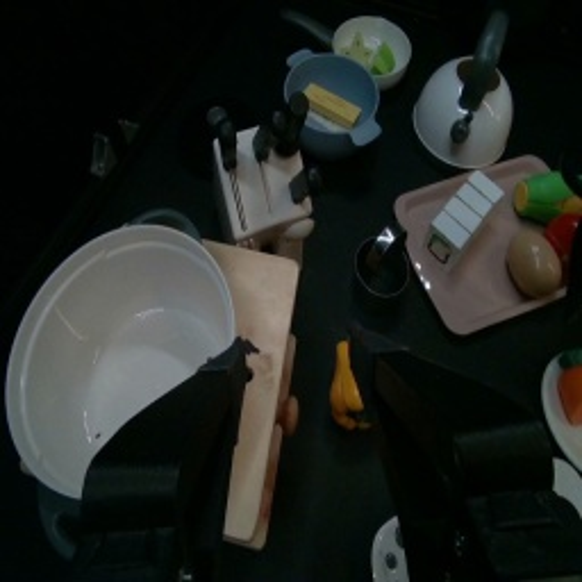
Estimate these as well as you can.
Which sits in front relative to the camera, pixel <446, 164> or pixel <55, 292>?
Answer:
Pixel <55, 292>
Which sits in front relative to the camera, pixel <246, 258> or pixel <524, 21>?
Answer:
Pixel <246, 258>
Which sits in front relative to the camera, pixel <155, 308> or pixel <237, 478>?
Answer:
Pixel <237, 478>
